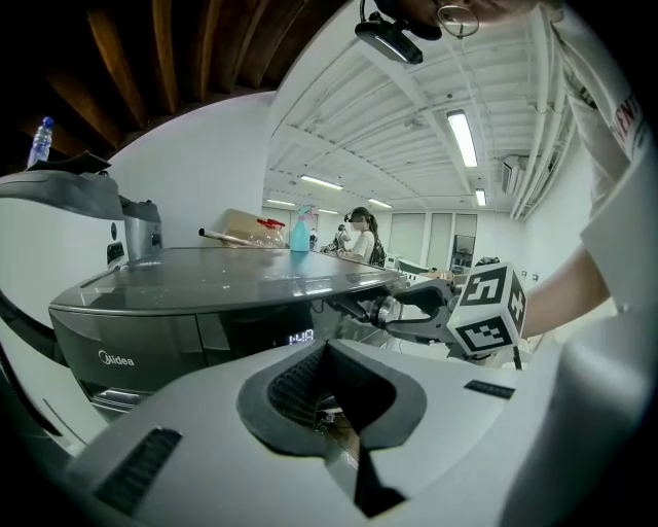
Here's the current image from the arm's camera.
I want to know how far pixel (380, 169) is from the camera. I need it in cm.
About 311.7 centimeters
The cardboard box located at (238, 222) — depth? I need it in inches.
About 49.9 inches
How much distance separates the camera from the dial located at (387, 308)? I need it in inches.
About 9.8 inches
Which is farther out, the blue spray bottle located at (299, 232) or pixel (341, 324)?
The blue spray bottle located at (299, 232)
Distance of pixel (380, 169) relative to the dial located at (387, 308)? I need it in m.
About 3.808 meters
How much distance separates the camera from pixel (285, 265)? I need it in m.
About 0.334 meters
